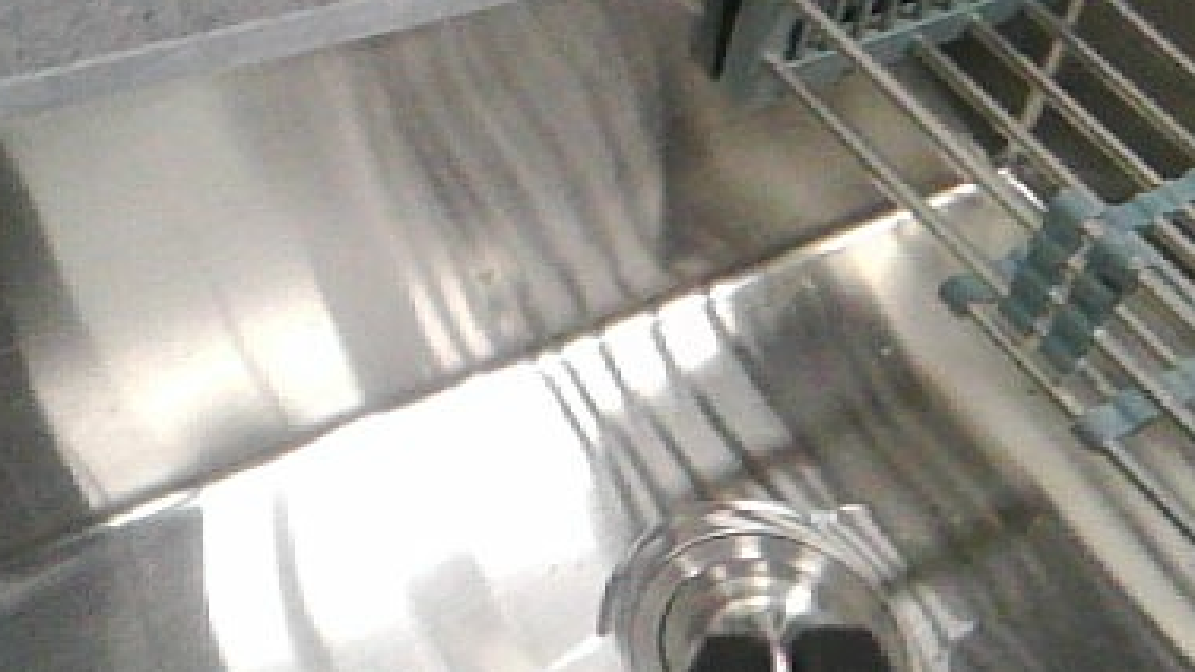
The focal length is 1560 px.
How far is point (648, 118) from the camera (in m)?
0.607
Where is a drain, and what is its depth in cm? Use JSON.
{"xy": [733, 568], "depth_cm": 62.9}
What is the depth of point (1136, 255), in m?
0.492
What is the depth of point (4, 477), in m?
0.525
